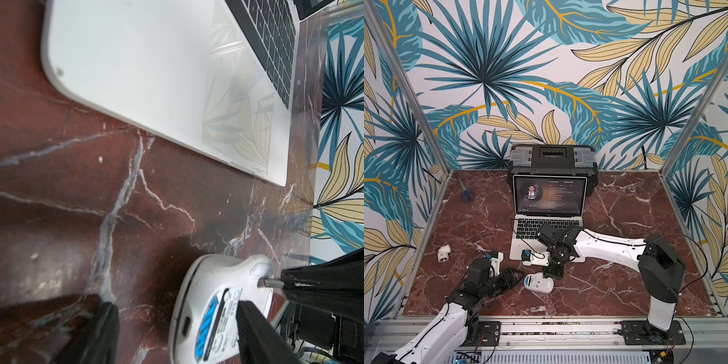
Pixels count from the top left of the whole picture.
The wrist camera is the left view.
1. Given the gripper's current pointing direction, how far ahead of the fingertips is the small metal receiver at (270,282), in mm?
47
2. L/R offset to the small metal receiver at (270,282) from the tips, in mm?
right by 64
